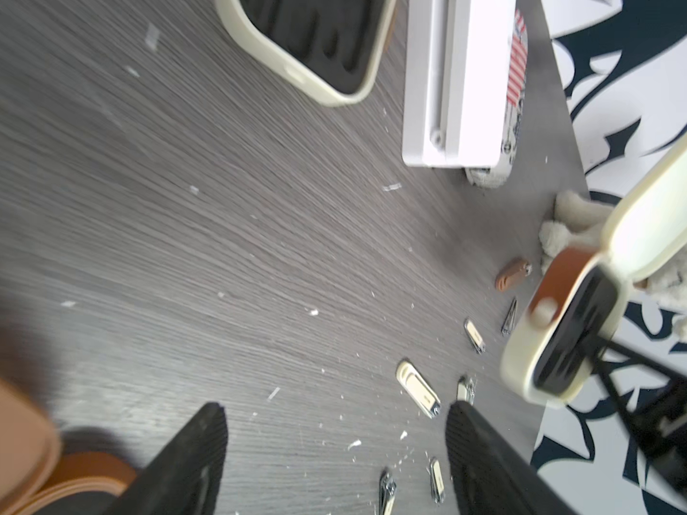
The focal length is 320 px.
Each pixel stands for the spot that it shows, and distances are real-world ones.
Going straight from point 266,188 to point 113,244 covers 8.3 centimeters.
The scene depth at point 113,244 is 14.4 centimeters.
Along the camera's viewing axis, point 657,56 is 43.9 centimeters out.
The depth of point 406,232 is 29.2 centimeters.
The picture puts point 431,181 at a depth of 30.5 centimeters.
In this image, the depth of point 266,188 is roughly 19.1 centimeters.
